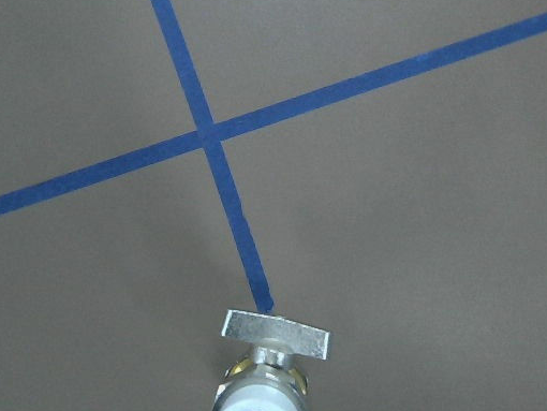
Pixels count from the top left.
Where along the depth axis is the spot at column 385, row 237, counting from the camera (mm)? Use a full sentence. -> The camera is separated from the spot at column 385, row 237 by 275 mm.
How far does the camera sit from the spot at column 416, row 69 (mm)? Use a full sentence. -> The spot at column 416, row 69 has a depth from the camera of 275 mm.
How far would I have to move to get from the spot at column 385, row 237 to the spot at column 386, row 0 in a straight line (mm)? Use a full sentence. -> The Euclidean distance from the spot at column 385, row 237 to the spot at column 386, row 0 measures 130 mm.
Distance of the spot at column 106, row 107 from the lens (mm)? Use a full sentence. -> The spot at column 106, row 107 appears at a camera distance of 265 mm.
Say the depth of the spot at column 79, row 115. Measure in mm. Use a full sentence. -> In camera coordinates, the spot at column 79, row 115 has a depth of 265 mm.
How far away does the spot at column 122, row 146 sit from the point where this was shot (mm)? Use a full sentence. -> The image puts the spot at column 122, row 146 at a depth of 266 mm.
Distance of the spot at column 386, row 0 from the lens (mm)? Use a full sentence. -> From the look of it, the spot at column 386, row 0 is 274 mm from the camera.
